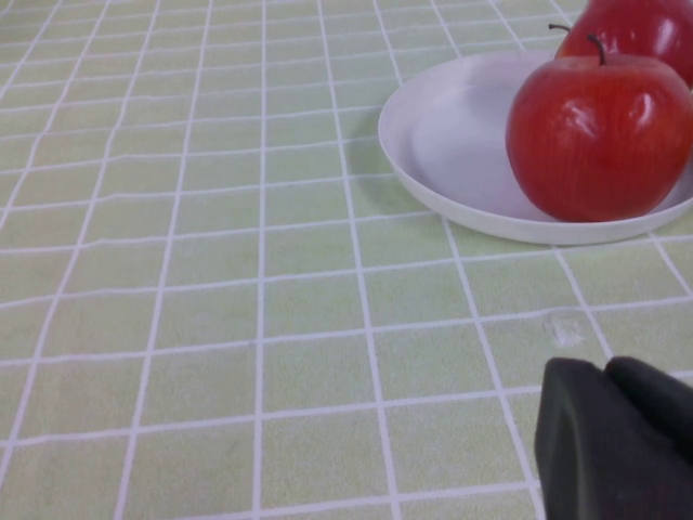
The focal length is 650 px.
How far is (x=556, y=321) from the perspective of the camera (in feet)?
0.93

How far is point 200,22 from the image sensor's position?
565 mm

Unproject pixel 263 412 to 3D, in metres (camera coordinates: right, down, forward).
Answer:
(-0.031, 0.057, 0.260)

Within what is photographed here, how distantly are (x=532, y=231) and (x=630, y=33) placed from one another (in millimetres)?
123

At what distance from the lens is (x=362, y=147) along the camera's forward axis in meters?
0.40

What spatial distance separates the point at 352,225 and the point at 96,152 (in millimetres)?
183

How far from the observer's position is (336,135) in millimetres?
413

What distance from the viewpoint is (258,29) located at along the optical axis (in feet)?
1.79

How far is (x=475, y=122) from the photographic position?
0.41 meters

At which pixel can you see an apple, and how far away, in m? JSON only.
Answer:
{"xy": [599, 135], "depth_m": 0.283}

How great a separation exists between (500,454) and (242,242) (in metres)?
0.17

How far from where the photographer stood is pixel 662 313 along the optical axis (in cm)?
28.4

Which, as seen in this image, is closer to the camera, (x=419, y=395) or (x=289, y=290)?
(x=419, y=395)

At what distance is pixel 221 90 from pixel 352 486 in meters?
0.33

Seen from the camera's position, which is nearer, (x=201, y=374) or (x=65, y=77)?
(x=201, y=374)

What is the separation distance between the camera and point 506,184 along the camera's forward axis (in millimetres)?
358

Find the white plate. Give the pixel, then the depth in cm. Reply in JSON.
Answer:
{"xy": [455, 140], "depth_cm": 39.5}

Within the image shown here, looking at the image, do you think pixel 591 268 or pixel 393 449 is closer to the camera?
pixel 393 449

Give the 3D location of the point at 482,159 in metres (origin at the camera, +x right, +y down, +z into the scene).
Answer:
(0.081, -0.063, 0.377)
